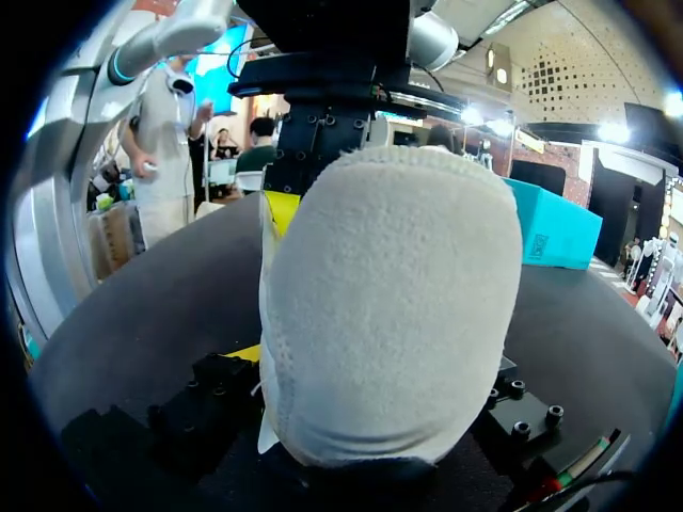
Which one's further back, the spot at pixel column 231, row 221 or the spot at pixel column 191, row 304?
spot at pixel column 231, row 221
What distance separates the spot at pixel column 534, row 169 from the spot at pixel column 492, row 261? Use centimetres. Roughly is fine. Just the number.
597
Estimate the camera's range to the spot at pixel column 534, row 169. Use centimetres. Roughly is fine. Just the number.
373
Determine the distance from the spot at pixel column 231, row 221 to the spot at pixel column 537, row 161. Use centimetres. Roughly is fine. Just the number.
644
